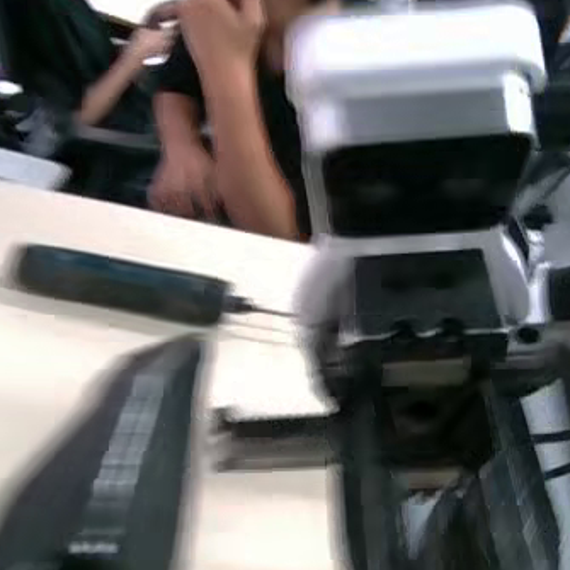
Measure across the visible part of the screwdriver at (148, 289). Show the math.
Actual size ≈ 3.8 cm
Edge pixels: (143, 314), (153, 265)
Size in pixels = sqrt((153 - 143)^2 + (314 - 265)^2) = 50 px
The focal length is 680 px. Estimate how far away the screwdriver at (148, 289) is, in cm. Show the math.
Distance = focal length * actual size / size in pixels = 680 * 3.8 / 50 = 51.7 cm
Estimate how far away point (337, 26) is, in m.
0.129
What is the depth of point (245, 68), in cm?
88.3
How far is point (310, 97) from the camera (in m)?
0.125
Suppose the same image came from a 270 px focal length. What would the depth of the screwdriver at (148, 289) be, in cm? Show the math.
Distance = focal length * actual size / size in pixels = 270 * 3.8 / 50 = 20.5 cm
